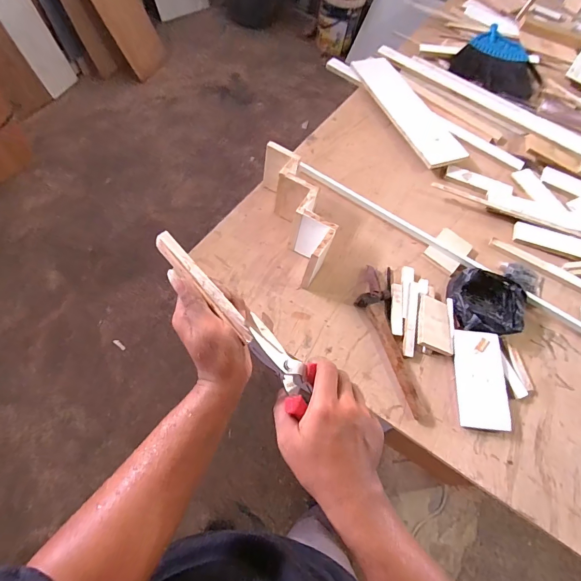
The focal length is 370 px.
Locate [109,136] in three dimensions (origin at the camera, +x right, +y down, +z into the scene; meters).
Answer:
(-0.916, -0.784, 1.857)

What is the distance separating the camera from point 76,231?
5.400ft

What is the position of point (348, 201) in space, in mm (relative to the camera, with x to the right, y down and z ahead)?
(159, -242, 997)

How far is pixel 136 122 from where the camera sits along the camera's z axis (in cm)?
192.5

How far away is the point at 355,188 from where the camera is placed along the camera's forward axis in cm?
107.2

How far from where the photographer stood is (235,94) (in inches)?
83.16

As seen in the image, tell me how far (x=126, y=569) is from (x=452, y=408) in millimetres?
687

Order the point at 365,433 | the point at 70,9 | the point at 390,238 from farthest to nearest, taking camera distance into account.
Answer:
1. the point at 70,9
2. the point at 390,238
3. the point at 365,433

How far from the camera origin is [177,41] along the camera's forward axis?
7.176 feet

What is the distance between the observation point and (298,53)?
225.7 centimetres

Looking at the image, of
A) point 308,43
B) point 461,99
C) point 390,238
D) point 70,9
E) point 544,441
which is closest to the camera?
point 544,441

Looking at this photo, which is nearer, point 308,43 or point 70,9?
point 70,9

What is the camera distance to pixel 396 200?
1.049 m

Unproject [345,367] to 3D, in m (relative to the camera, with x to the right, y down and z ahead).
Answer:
(0.120, 0.169, 0.802)

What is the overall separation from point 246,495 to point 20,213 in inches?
59.05

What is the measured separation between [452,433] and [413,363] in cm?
16.3

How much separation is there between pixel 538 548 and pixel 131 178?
2239 millimetres

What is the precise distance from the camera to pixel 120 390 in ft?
4.612

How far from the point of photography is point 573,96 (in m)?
1.312

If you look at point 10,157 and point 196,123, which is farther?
point 196,123

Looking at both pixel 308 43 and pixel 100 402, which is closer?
pixel 100 402

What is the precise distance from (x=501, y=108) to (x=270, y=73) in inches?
56.91

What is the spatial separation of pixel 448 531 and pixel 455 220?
1.110 m
